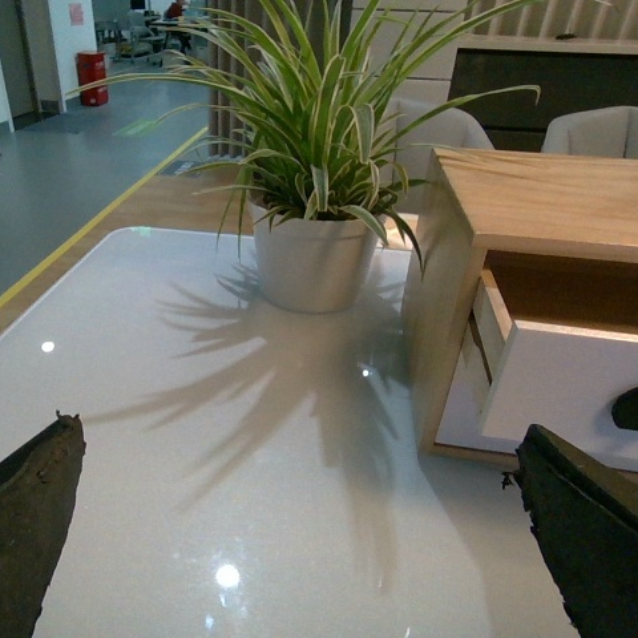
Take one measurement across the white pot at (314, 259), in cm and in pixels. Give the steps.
Physical span ≈ 14.1 cm
Edge pixels: (255, 251), (366, 273)
Span in pixels = √((366 - 255)² + (273 - 251)²) = 113 px
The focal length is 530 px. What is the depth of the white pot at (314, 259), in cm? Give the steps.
Depth = focal length × physical span / span in pixels = 530 × 14.1 / 113 = 66.1 cm
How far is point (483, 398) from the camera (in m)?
0.327
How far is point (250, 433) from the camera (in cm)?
49.4
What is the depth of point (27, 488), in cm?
7.8
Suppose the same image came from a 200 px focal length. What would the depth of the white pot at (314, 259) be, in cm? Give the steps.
Depth = focal length × physical span / span in pixels = 200 × 14.1 / 113 = 25.0 cm
